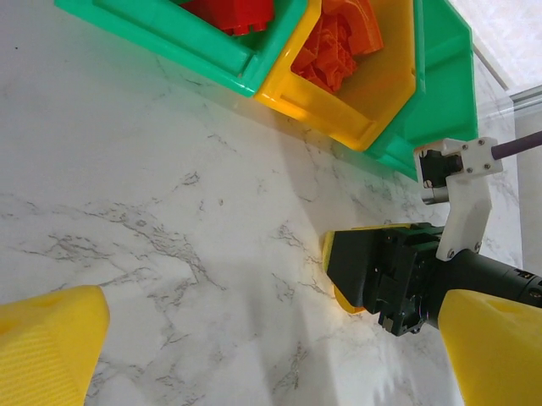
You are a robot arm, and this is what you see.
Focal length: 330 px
Input: Teleop check — nudging the hand 100 mm forward, would it still be short of the yellow bin at <354, 114>?
Output: Yes
Input: How much do the fingers need to go left or right to get in line with the yellow bin at <354, 114>? No need to be exact.
Output: Right 64 mm
